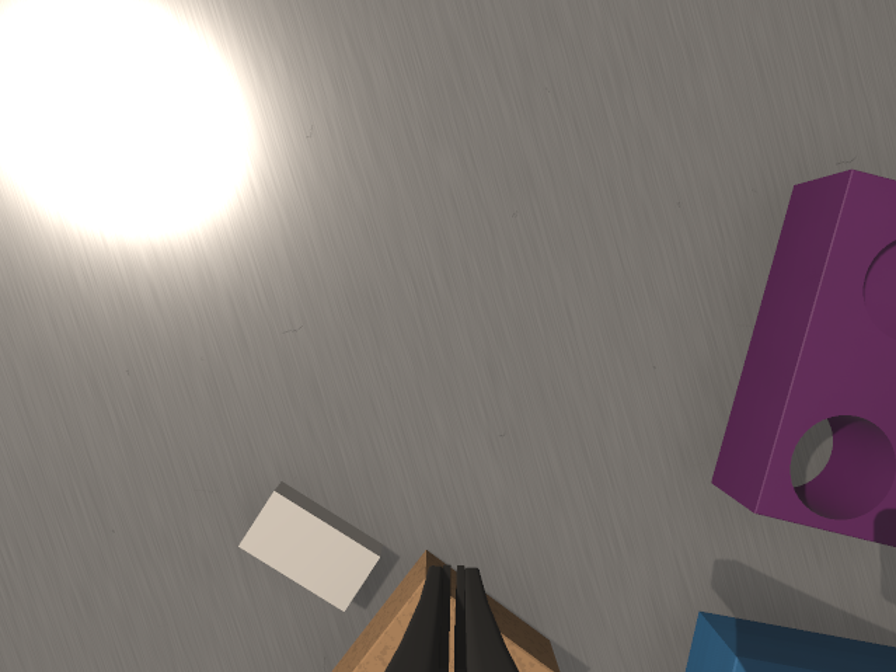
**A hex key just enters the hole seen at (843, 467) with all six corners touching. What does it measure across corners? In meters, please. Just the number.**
0.045

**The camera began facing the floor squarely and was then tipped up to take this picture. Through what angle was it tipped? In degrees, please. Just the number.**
4

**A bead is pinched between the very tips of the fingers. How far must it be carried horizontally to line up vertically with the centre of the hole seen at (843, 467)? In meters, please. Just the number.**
0.169

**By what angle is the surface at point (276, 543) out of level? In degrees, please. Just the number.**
0

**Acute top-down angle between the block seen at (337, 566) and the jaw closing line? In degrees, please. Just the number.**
31

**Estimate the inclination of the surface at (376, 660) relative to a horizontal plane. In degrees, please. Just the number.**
1

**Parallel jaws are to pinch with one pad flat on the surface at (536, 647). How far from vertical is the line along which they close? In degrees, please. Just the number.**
90

